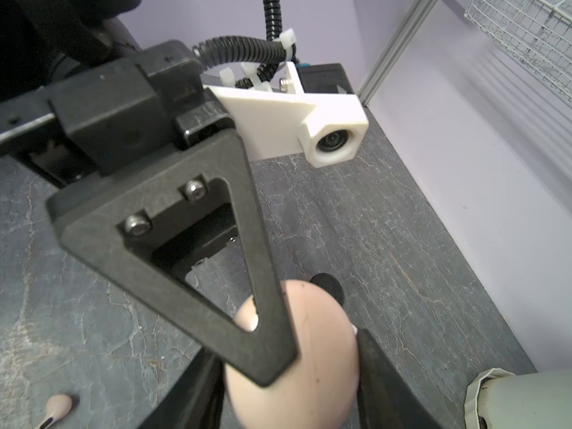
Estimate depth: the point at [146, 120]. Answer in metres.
About 0.071 metres.
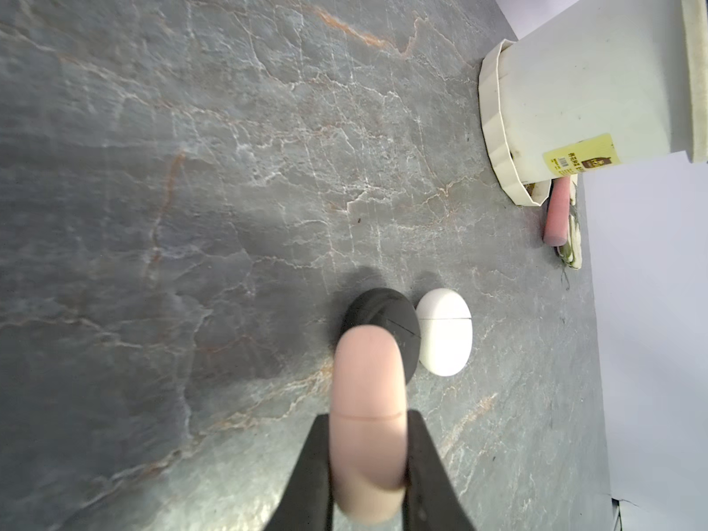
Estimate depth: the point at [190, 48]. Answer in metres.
About 0.111 metres.
